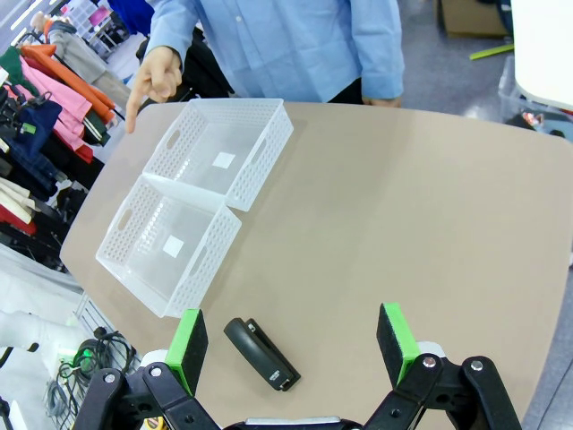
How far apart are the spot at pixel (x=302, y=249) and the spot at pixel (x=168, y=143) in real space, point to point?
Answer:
roughly 19 in
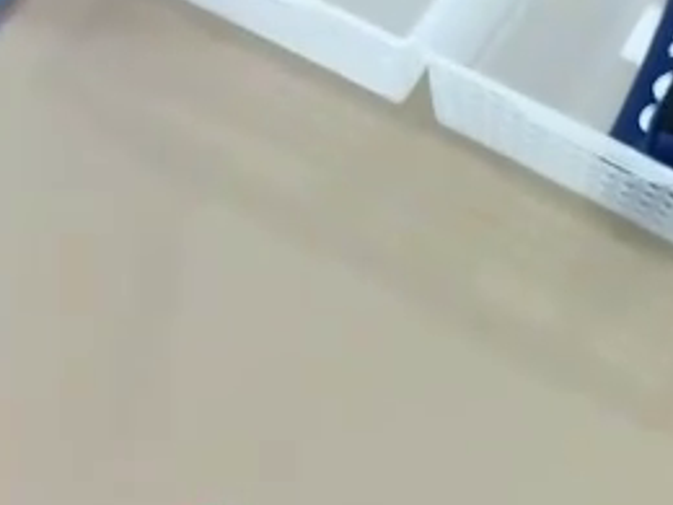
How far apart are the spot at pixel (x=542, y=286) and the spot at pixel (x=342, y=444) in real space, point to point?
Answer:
roughly 5 in
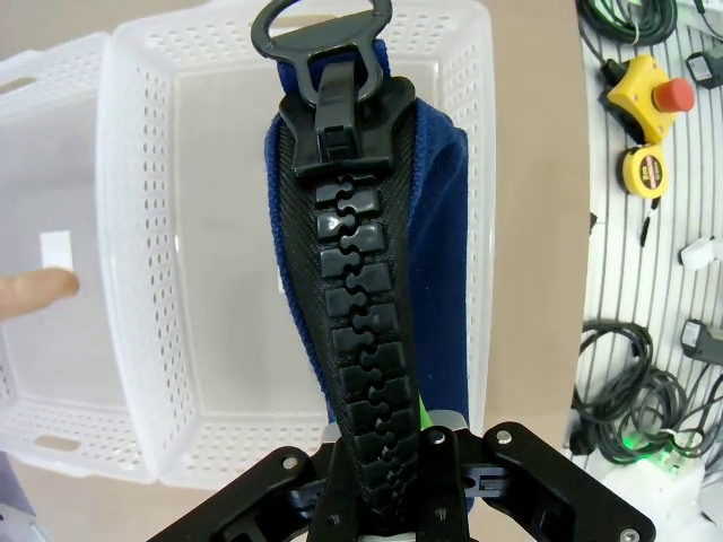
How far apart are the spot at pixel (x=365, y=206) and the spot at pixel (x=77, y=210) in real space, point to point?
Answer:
roughly 11 in
